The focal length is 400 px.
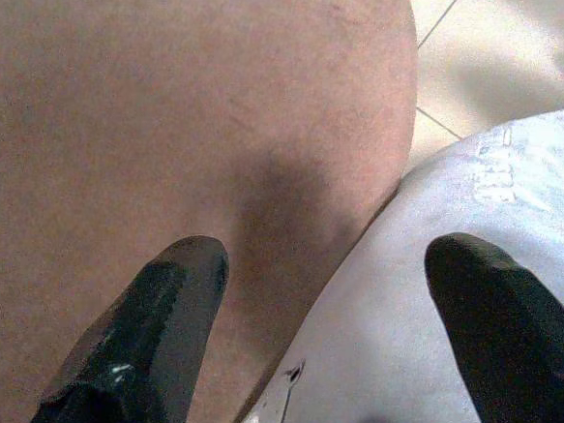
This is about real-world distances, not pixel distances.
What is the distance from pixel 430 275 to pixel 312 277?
0.633 feet

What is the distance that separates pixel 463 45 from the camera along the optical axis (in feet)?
2.557

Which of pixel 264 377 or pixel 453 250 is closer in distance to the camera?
pixel 453 250

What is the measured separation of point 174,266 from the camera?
0.260 feet

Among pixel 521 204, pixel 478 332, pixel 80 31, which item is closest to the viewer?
pixel 478 332

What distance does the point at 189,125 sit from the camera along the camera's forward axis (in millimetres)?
291

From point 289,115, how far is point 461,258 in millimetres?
231

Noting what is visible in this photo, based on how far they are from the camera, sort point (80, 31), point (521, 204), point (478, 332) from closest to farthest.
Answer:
point (478, 332)
point (521, 204)
point (80, 31)

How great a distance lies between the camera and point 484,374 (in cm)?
7.5

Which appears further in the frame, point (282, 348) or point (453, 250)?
point (282, 348)

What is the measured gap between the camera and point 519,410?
0.209 ft

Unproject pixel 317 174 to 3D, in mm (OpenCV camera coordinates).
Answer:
(27, -28, 298)

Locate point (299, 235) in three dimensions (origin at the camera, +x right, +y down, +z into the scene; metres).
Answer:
(0.013, 0.018, 0.292)

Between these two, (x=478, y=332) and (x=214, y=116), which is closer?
(x=478, y=332)

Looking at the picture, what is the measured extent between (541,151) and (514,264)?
322mm

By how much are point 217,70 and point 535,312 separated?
28.4cm

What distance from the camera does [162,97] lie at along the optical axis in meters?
0.296

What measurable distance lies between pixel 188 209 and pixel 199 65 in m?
0.113

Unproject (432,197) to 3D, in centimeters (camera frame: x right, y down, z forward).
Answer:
(11.0, -1.0, 28.5)

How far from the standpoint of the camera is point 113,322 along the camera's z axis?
65 millimetres

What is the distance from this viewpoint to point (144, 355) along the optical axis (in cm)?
6.1

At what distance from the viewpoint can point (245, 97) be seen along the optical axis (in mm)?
299

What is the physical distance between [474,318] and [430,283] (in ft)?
0.081
